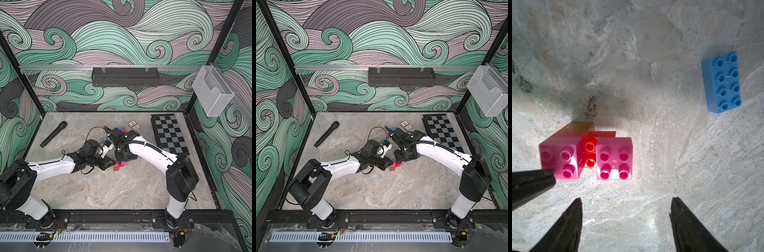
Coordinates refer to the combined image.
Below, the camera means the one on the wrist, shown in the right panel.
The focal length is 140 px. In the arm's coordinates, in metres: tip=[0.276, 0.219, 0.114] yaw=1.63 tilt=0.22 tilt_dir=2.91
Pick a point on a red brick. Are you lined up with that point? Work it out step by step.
Red brick: at (590, 152)
Where the gripper would land: (623, 178)
Offset right in the image ≈ -0.030 m
Offset up in the image ≈ 0.015 m
Image right, in the arm's axes = (cos(yaw), sin(yaw)) = (cos(1.63), sin(1.63)) = (-0.059, 0.998)
Image up, in the arm's axes = (-sin(yaw), cos(yaw)) = (-0.998, -0.059)
Move = offset right × image right + offset up × image up = -0.030 × (-0.059, 0.998) + 0.015 × (-0.998, -0.059) = (-0.013, -0.031) m
New position = tip + move = (0.276, 0.219) + (-0.013, -0.031) = (0.263, 0.188) m
Distance to move = √((-0.013)² + (-0.031)²) = 0.034 m
Lined up (within 0.02 m)? 0.034 ≥ 0.02, so no
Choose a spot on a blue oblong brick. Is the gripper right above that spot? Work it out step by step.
Blue oblong brick: at (721, 81)
Where the gripper would land: (623, 178)
Offset right in the image ≈ 0.117 m
Offset up in the image ≈ 0.078 m
Image right, in the arm's axes = (cos(yaw), sin(yaw)) = (cos(1.63), sin(1.63)) = (-0.059, 0.998)
Image up, in the arm's axes = (-sin(yaw), cos(yaw)) = (-0.998, -0.059)
Move = offset right × image right + offset up × image up = 0.117 × (-0.059, 0.998) + 0.078 × (-0.998, -0.059) = (-0.085, 0.112) m
New position = tip + move = (0.276, 0.219) + (-0.085, 0.112) = (0.191, 0.331) m
Distance to move = √((-0.085)² + 0.112²) = 0.141 m
Lined up (within 0.02 m)? 0.141 ≥ 0.02, so no
